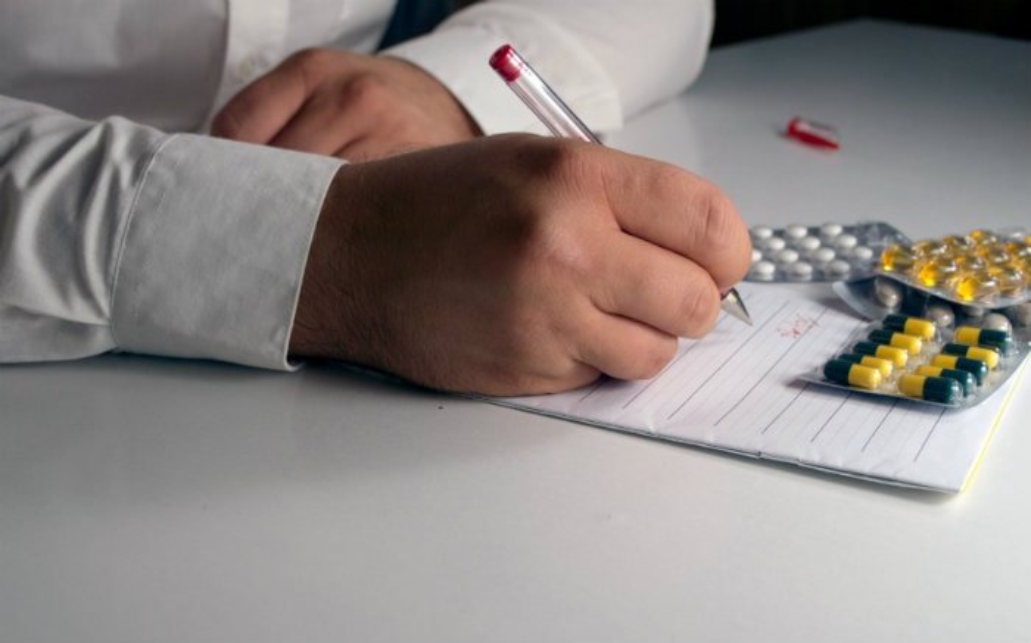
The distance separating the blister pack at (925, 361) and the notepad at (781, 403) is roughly 2.0 inches.
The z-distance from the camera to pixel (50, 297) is 24.5 inches.
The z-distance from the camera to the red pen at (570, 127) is 25.9 inches.
